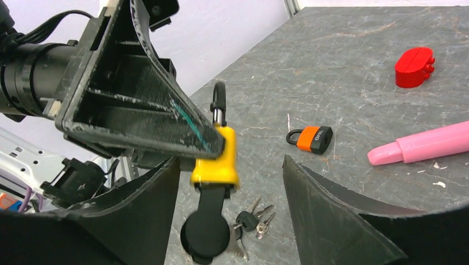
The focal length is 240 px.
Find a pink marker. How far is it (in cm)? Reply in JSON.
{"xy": [442, 142], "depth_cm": 26.9}
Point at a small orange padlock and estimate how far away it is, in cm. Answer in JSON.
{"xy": [314, 138], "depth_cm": 36.4}
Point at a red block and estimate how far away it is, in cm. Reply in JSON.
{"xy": [414, 68], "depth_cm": 35.4}
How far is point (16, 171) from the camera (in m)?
0.369
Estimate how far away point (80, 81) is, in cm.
13.0
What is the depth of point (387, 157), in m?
0.294
